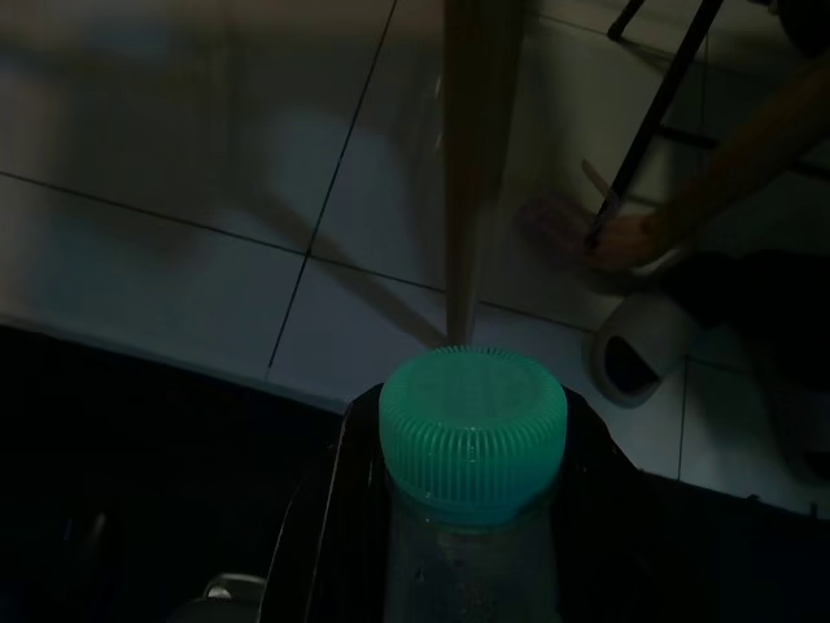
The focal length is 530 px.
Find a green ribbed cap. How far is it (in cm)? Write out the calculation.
Location: (474, 432)
Endpoints: (380, 436), (566, 436)
Apparent span = 566 − 380 = 186 px
Actual span ≈ 2.5 cm
Depth = focal length × actual span / apparent span = 530 × 2.5 / 186 = 7.1 cm
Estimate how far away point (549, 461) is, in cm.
6.8
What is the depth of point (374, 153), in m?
0.71
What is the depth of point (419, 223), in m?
0.68
